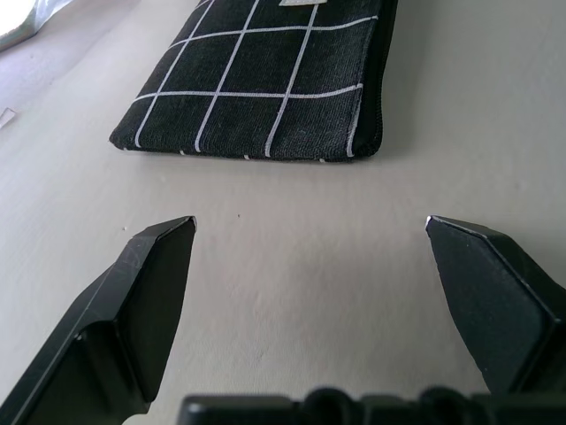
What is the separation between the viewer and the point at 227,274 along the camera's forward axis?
130mm

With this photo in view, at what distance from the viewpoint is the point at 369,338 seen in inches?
4.02

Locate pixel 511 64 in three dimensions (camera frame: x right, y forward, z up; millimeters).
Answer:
(89, 135, 58)

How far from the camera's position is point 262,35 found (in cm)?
17.5

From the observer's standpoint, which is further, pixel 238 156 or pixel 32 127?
pixel 32 127

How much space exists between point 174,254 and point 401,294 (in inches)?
2.63

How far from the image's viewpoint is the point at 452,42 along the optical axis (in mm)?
151

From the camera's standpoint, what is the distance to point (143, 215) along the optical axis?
0.16 m

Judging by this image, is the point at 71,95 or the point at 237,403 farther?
the point at 71,95

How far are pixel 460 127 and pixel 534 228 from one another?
0.151ft

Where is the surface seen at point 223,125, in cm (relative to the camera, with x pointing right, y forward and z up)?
(-2.7, 15.7, 3.9)

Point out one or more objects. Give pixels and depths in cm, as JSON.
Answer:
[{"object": "pouch", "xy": [264, 88], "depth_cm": 15.7}]

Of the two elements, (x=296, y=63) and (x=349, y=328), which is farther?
(x=296, y=63)

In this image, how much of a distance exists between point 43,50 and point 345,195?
0.33 m

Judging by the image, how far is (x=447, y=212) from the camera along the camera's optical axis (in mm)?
113

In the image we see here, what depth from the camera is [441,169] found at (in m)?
0.12

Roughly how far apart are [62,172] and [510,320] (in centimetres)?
22.3

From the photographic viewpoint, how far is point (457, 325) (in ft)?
0.29
